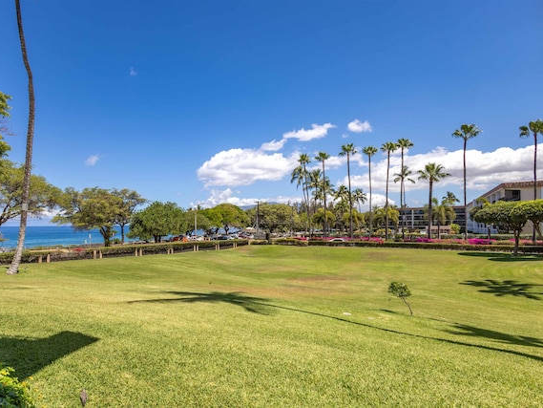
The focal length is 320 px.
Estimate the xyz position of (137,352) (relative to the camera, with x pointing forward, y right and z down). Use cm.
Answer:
(565, -241, 267)

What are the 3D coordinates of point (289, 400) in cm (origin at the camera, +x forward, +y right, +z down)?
(448, 25, 277)

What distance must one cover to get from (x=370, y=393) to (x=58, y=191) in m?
47.2

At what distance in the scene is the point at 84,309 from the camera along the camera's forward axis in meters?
8.41

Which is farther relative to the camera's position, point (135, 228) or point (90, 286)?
point (135, 228)

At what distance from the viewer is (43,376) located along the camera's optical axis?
15.0 ft

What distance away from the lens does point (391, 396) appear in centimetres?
475

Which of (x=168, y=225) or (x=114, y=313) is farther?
(x=168, y=225)

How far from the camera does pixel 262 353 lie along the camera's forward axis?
6098mm

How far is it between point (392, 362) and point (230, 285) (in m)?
14.3

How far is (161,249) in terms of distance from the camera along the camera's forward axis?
38546mm

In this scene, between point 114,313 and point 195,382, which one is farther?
point 114,313

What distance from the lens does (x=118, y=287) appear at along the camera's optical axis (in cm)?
1502

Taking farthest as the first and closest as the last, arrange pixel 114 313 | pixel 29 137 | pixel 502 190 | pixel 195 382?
pixel 502 190 → pixel 29 137 → pixel 114 313 → pixel 195 382

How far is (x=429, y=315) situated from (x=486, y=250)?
119 feet

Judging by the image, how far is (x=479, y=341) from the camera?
874 centimetres

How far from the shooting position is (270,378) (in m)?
5.06

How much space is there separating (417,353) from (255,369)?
365 cm

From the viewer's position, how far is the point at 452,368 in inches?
234

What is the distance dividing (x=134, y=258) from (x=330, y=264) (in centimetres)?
2034

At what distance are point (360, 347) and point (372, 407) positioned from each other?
260 centimetres

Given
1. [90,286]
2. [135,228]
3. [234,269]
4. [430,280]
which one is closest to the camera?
[90,286]

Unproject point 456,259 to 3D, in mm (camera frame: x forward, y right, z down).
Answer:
(35428, 20214, 6071)
